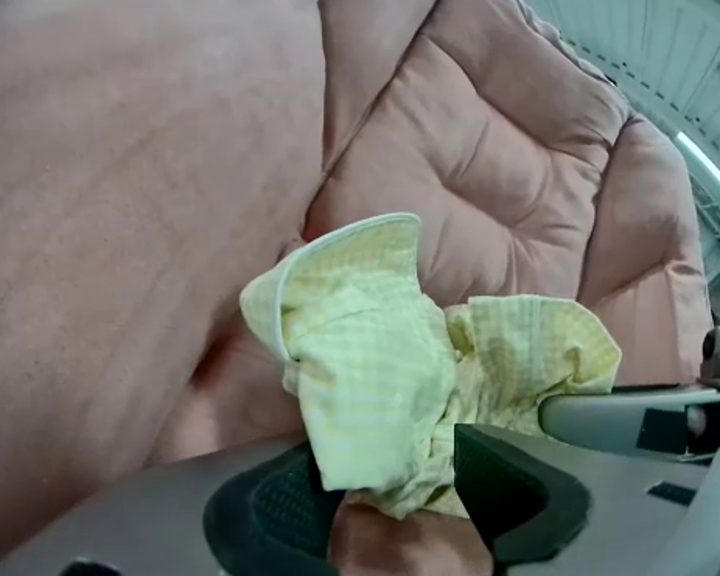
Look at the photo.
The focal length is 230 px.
**Question:** what is distance of the surface at (x=321, y=164) to the camera
No need to be exact.
**Answer:** Approximately 0.19 meters.

**Question:** Is the surface at (x=353, y=100) set back farther from the camera than the surface at (x=423, y=147)?
**Answer:** No

**Question:** The surface at (x=373, y=136) and the surface at (x=280, y=206): which is further from the camera?
**Answer:** Looks like the surface at (x=373, y=136).

